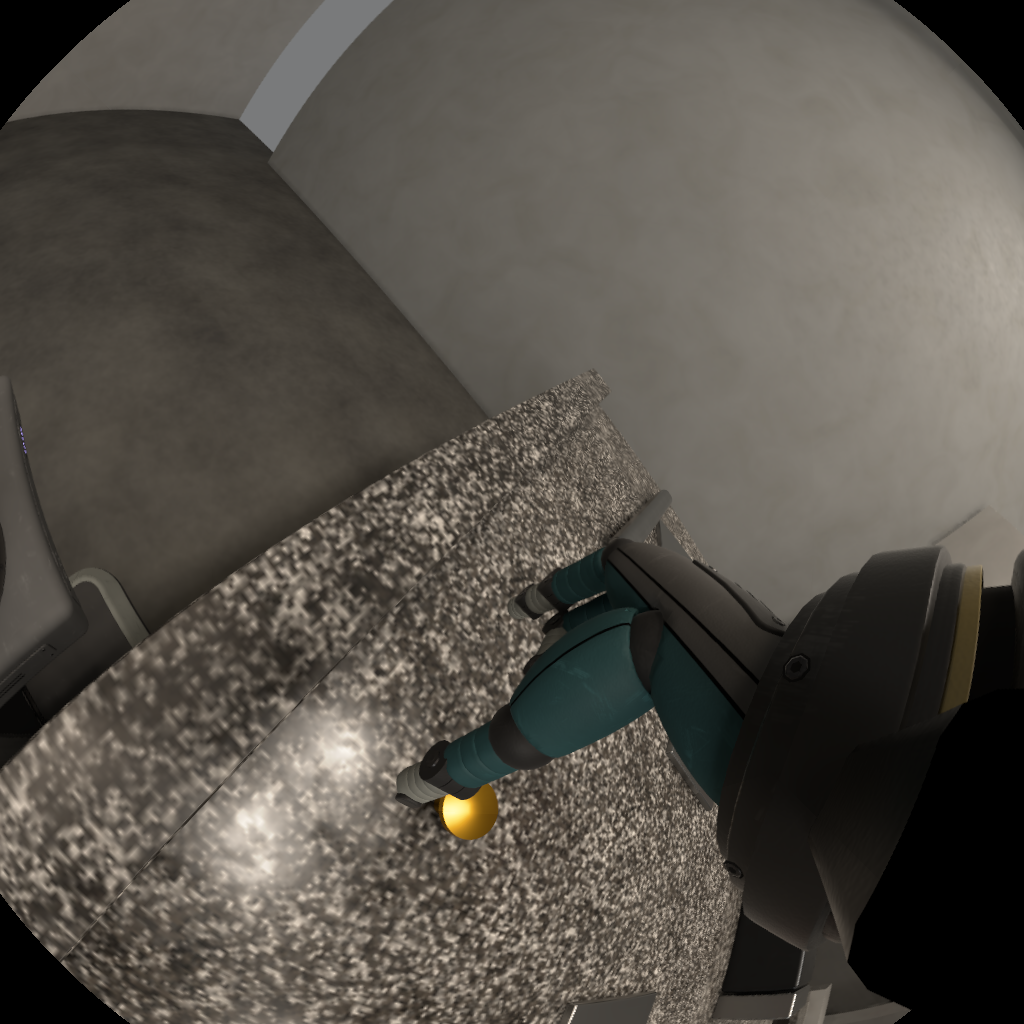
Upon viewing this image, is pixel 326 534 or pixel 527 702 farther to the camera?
pixel 326 534

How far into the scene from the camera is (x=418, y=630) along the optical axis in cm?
34.8

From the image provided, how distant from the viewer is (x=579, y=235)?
166.6cm

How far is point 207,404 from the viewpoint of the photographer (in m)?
1.05

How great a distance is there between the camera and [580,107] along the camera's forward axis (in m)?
1.25

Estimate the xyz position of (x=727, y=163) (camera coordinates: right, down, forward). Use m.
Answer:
(1.098, -1.776, 1.159)

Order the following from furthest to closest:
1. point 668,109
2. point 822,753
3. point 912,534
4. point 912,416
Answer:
point 912,534
point 912,416
point 668,109
point 822,753

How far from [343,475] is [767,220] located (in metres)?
2.35

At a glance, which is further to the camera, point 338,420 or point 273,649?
point 338,420

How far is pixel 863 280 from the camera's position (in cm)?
112.6

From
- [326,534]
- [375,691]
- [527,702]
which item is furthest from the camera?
[375,691]

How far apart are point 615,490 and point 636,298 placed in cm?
141.4

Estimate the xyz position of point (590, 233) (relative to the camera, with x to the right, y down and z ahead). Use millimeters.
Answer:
(416, -1475, 1640)

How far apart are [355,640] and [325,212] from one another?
3.29m

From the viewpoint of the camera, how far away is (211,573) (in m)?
0.87

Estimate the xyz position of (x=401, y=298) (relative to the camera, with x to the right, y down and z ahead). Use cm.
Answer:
(-73.3, -141.6, 221.4)

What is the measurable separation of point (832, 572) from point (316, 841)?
2.76 m

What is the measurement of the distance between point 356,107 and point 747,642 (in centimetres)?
362.7

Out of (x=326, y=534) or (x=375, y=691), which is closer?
(x=326, y=534)

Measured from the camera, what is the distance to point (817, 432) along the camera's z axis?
1603mm

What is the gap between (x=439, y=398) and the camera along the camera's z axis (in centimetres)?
209.6

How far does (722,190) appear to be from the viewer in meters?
1.25

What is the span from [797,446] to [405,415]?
6.892ft
